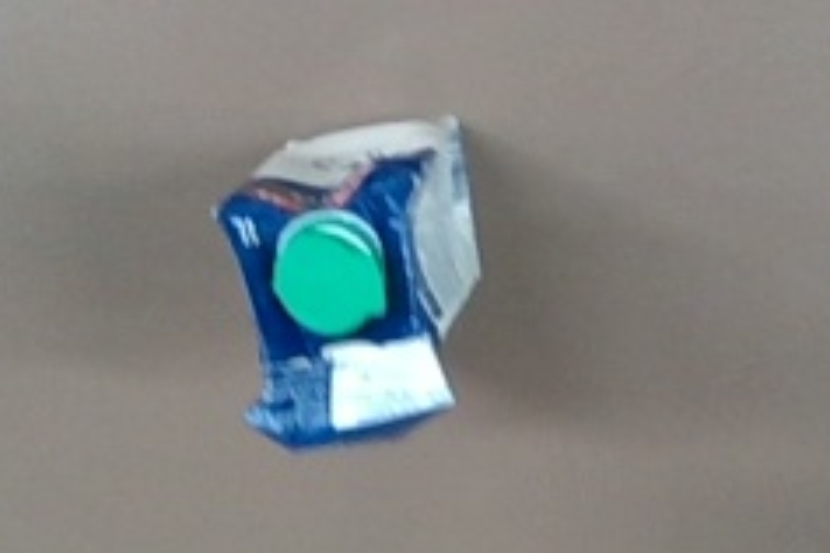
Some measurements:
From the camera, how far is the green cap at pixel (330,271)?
about 0.402m
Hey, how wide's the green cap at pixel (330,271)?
about 0.033m
